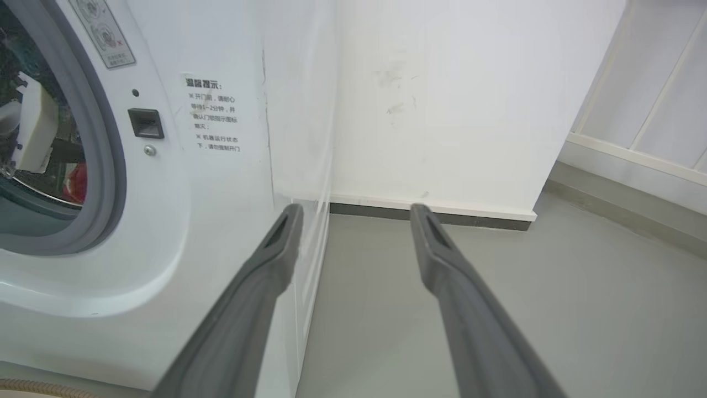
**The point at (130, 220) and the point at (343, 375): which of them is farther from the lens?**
the point at (343, 375)

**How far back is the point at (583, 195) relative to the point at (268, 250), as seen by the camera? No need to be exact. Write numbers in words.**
one hundred one centimetres

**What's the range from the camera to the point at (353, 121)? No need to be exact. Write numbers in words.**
eighty centimetres

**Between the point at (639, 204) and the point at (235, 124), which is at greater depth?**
the point at (639, 204)

